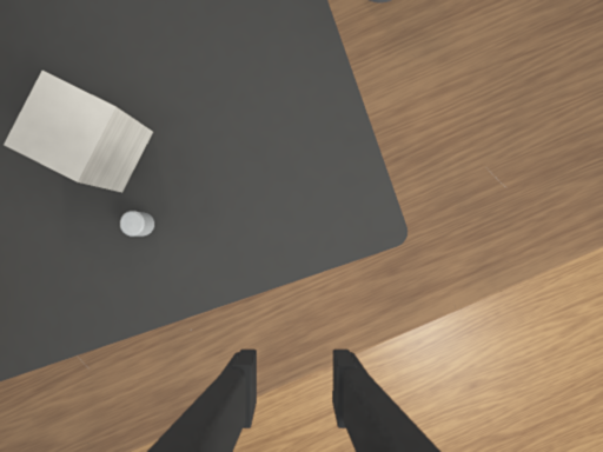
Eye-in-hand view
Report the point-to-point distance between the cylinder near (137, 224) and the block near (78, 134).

78 millimeters

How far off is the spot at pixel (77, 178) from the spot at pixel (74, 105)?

53 millimeters

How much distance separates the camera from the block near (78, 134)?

251 millimeters

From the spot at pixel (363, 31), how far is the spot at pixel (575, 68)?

189 millimeters

